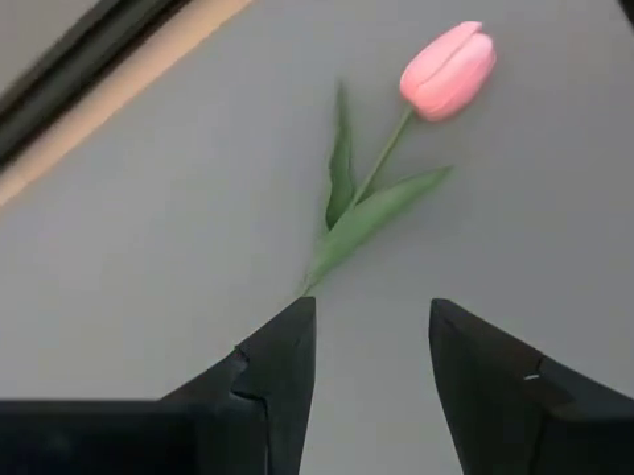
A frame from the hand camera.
I'm checking: the pink tulip at column 448, row 69 further than 40 cm from the camera?
no
I'm checking: the surface at column 572, row 342 further than 33 cm from the camera?
no
I'm checking: the surface at column 315, row 139 further than 10 cm from the camera?
yes
I'm checking: the surface at column 448, row 358 further than 4.8 cm from the camera?
yes
